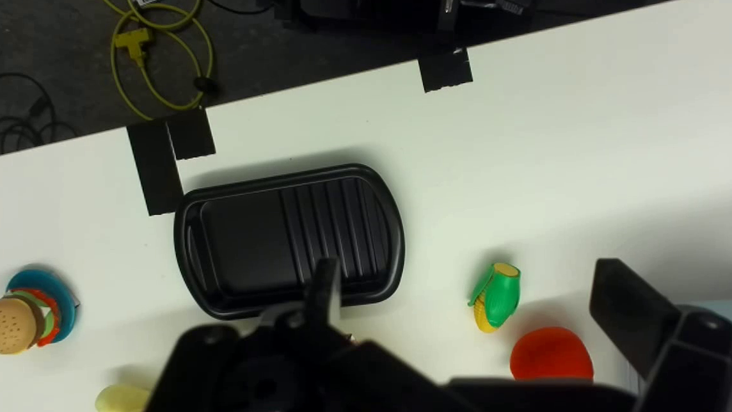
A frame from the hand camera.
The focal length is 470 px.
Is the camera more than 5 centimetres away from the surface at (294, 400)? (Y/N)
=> Y
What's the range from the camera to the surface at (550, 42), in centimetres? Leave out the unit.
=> 46.5
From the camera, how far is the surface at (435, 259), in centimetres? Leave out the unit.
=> 51.6
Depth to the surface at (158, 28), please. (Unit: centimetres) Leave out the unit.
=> 133.2
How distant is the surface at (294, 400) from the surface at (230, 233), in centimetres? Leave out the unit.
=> 45.2
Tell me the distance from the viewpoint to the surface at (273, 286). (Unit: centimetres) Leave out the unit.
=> 54.8
